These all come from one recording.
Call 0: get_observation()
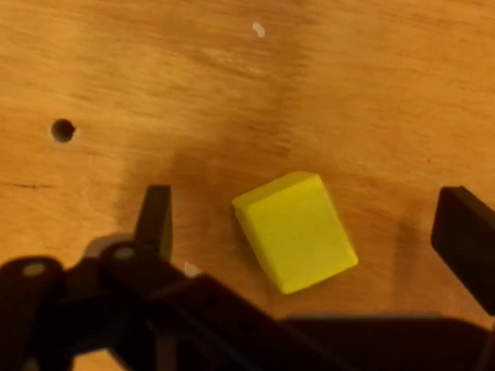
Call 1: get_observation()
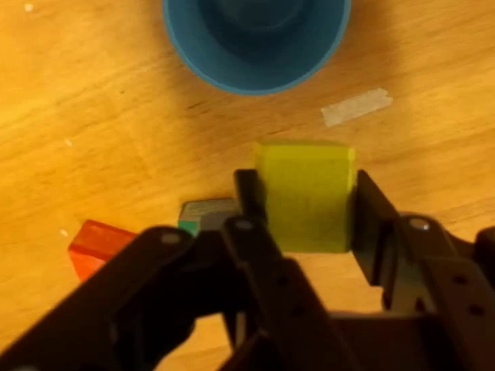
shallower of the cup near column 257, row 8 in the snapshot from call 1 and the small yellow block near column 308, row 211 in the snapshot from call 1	The small yellow block.
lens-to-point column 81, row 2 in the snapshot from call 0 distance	18cm.
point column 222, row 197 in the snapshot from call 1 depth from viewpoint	32cm.
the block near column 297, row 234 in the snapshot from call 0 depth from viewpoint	17cm.
